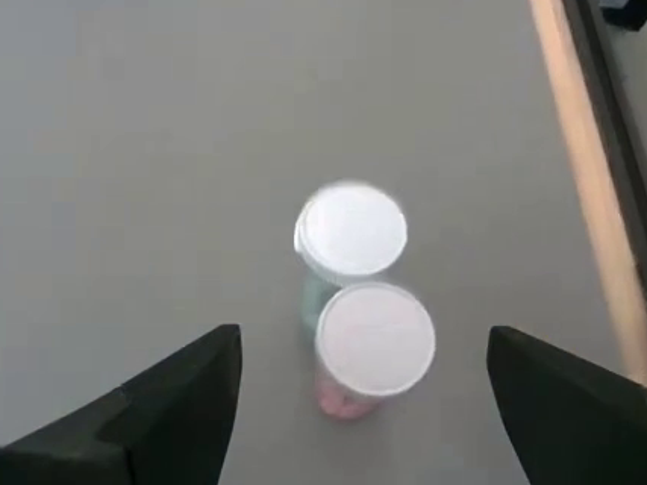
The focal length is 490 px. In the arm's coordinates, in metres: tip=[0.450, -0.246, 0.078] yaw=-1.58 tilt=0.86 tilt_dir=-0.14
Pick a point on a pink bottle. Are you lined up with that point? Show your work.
Pink bottle: at (373, 349)
Going straight down, the gripper lands at: (367, 346)
Offset right in the picture ~ 0.000 m
Offset up in the picture ~ -0.002 m
Picture right, in the arm's axes = (cos(yaw), sin(yaw)) = (cos(-1.58), sin(-1.58)) = (-0.009, -1.000)
Picture up, in the arm's axes = (-sin(yaw), cos(yaw)) = (1.000, -0.009)
Move = offset right * picture right + offset up * picture up = 0.000 * (-0.009, -1.000) + (-0.002) * (1.000, -0.009) = (-0.002, 0.000) m
New position = tip + move = (0.450, -0.246) + (-0.002, 0.000) = (0.448, -0.246) m
Distance to move = sqrt((-0.002)**2 + 0.000**2) = 0.002 m
Lined up (within 0.02 m)? 0.002 < 0.02, so yes
